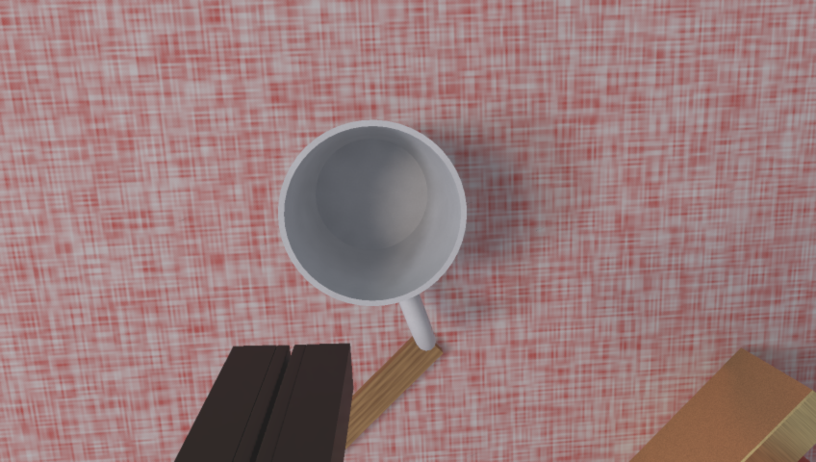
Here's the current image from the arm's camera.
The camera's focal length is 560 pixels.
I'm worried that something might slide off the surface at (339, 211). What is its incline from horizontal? 0°.
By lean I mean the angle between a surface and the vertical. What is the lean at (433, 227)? 7°.
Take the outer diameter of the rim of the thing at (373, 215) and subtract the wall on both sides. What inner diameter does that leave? 80 mm.
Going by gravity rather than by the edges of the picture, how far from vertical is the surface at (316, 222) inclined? 10°.
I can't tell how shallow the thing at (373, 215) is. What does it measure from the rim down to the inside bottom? 77 mm.
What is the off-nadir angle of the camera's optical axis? 11°.
